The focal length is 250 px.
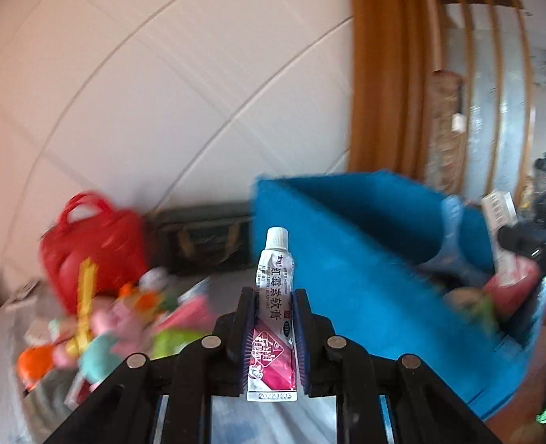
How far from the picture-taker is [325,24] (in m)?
0.672

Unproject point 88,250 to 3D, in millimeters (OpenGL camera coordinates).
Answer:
(-399, -56, -423)

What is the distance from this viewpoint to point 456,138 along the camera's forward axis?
3.172 feet

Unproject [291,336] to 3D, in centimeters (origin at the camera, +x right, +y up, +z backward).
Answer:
(0.9, -5.3, -10.6)

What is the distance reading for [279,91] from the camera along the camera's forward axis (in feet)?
2.355

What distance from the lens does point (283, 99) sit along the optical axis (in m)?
0.734

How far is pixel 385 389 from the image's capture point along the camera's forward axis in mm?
57

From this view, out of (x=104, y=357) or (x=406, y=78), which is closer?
(x=104, y=357)

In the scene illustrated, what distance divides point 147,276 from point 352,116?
2.675 feet

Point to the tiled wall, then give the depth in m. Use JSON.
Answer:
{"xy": [152, 81], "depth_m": 0.539}

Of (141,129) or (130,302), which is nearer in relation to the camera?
(130,302)

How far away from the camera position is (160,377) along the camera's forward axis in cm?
5.8

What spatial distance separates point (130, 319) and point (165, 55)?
2.171 ft

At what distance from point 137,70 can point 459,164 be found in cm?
162.5

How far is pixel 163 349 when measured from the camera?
1.098 ft

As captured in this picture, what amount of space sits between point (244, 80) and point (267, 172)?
1.034 feet

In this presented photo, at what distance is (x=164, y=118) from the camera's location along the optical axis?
59.9 cm
